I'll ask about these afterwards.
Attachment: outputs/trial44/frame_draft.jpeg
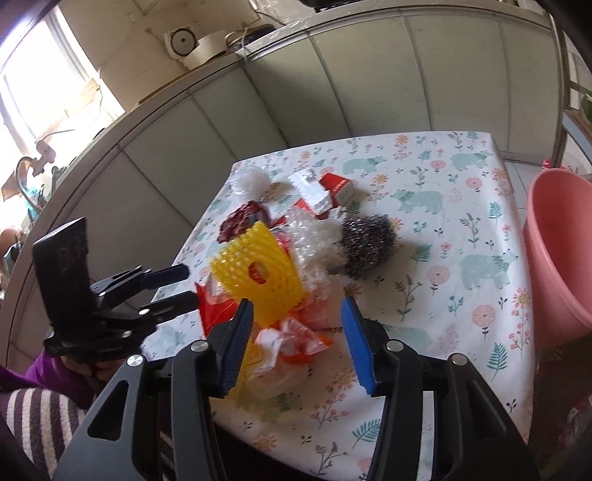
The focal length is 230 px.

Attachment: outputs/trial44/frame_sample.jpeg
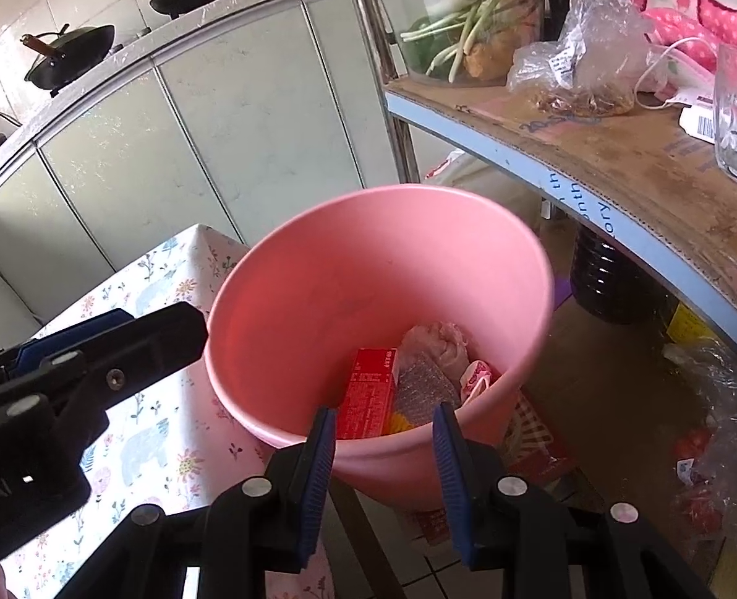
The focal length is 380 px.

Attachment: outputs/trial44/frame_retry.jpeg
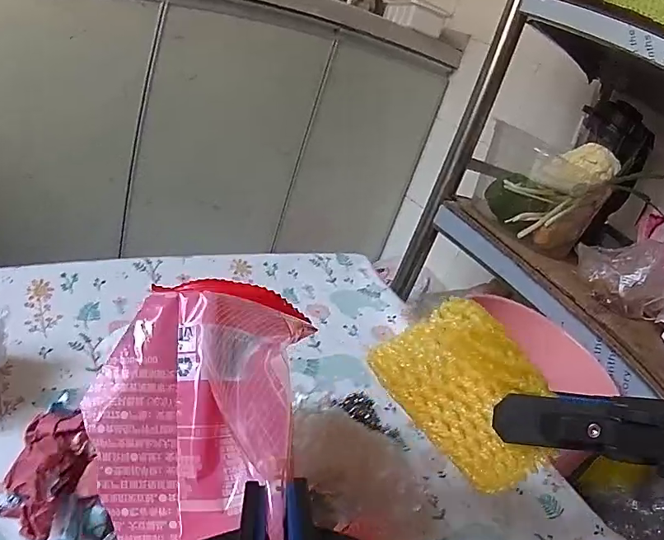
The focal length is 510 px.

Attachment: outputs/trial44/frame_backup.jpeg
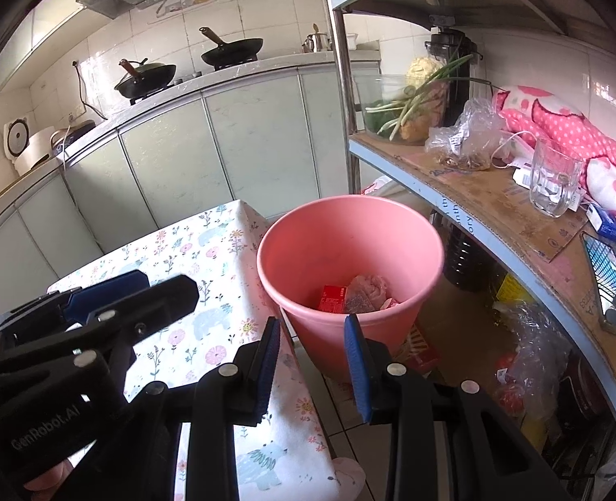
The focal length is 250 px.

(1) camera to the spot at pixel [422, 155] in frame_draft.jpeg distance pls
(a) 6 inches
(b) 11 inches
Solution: b
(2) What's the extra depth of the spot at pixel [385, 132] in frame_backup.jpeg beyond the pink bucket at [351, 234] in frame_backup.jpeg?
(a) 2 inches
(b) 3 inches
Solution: b
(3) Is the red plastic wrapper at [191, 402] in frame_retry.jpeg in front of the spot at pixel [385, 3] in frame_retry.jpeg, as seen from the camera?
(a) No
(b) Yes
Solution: b
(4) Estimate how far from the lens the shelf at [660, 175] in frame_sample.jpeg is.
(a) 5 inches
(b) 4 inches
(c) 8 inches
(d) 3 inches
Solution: c
